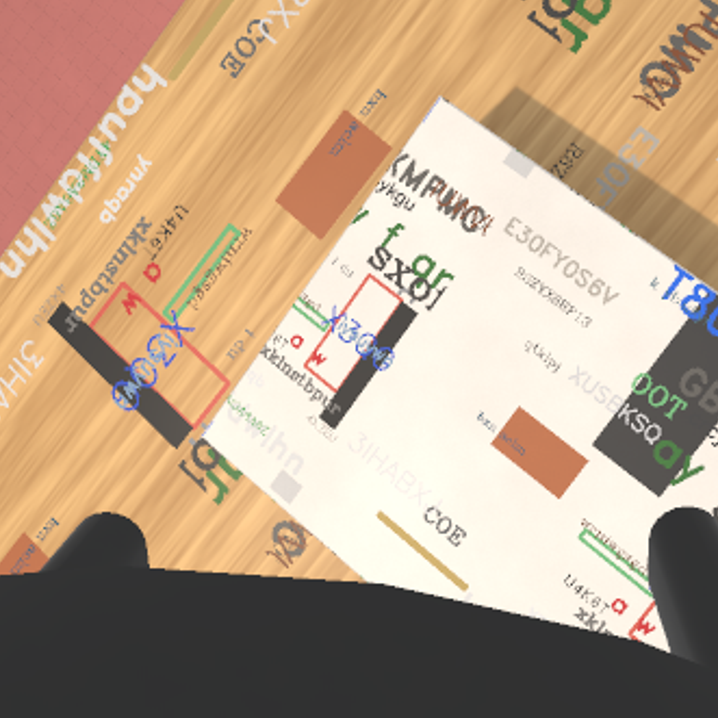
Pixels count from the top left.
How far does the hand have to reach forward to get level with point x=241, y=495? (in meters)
about 0.260 metres
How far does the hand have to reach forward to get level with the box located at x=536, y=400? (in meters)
about 0.195 metres
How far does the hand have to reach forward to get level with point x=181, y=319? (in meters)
about 0.291 metres
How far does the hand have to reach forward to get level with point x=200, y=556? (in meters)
about 0.256 metres
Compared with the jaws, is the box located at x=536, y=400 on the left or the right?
right
